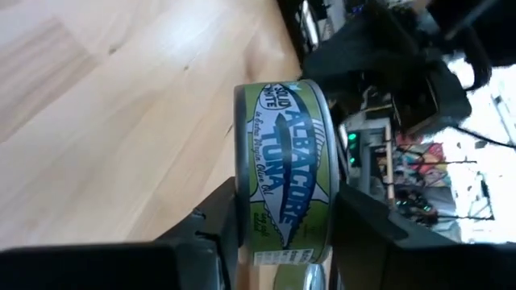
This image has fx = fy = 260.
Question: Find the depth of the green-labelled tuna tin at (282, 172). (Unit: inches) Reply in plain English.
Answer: The green-labelled tuna tin at (282, 172) is at a depth of 3.4 inches.

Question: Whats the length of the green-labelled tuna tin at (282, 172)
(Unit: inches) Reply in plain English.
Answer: Lengthwise, the green-labelled tuna tin at (282, 172) comes in at around 2.6 inches.

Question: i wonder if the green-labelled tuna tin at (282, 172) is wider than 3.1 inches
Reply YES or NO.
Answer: NO

